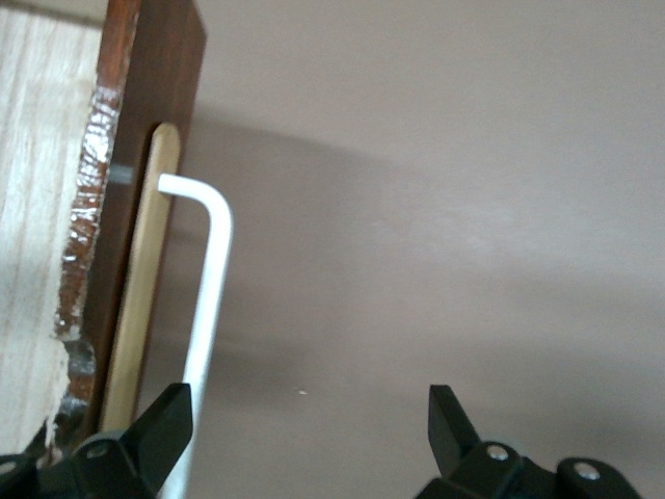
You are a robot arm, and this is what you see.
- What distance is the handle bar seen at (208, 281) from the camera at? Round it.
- It's 6 inches away.
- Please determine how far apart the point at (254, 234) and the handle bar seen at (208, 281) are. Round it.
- Around 6 inches, point to point.
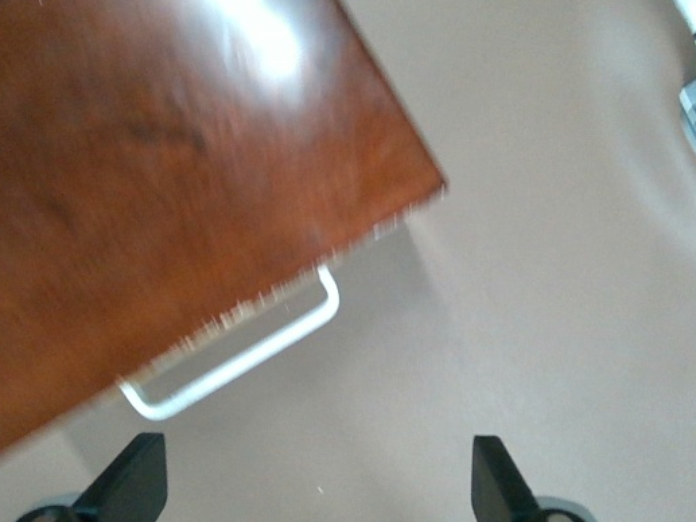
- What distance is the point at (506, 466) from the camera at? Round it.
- It's 5 inches away.
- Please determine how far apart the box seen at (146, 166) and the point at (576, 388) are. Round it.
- Around 18 inches, point to point.
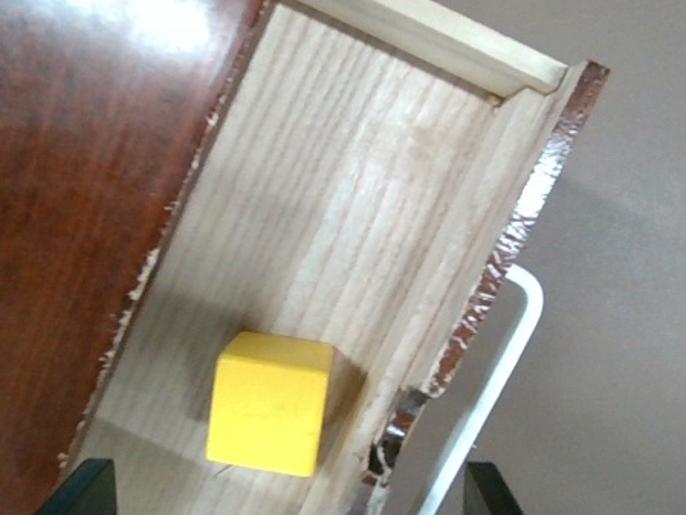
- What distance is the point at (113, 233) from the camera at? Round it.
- It's 8 inches away.
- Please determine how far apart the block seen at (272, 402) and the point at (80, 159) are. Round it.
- Around 5 inches, point to point.
